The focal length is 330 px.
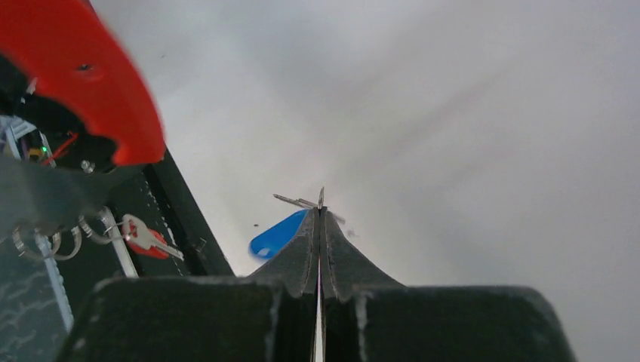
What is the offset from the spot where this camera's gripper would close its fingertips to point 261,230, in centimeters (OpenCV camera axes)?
(-6.0, 3.3, 18.1)

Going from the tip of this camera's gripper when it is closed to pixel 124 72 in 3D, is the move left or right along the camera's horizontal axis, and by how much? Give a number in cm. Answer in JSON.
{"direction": "left", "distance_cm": 6.9}

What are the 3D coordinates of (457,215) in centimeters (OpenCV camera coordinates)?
(13.1, 3.3, 31.5)

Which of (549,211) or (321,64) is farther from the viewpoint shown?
(321,64)

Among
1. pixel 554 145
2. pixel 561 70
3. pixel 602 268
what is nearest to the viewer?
pixel 602 268

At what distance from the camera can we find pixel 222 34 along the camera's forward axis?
16.73 inches

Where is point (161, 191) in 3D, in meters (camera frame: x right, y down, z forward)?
(-0.179, 0.011, 0.360)

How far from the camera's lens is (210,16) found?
0.44 meters

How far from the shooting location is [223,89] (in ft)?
1.29

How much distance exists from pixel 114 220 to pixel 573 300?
1.482ft

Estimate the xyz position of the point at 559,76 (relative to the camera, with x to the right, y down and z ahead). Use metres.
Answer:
(0.260, -0.115, 0.353)

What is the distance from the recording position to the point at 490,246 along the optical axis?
30.2 centimetres

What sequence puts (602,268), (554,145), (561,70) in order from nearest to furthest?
(602,268) → (554,145) → (561,70)

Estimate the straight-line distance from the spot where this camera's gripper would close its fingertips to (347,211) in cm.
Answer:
18.0

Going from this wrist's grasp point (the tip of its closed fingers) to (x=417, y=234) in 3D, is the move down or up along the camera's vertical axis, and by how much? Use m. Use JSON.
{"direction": "down", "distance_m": 0.034}

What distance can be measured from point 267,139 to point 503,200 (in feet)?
0.83

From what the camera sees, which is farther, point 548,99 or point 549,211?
point 548,99

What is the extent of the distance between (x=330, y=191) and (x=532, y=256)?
19.8cm

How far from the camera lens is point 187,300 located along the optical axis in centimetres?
3.2

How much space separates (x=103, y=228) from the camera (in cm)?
34.5

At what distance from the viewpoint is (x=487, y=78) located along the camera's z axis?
36.2 centimetres

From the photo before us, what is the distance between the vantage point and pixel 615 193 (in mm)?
307

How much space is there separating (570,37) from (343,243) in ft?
1.40

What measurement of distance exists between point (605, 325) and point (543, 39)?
0.992 ft

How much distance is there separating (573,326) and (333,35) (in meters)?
0.39

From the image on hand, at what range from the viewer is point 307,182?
0.34 m
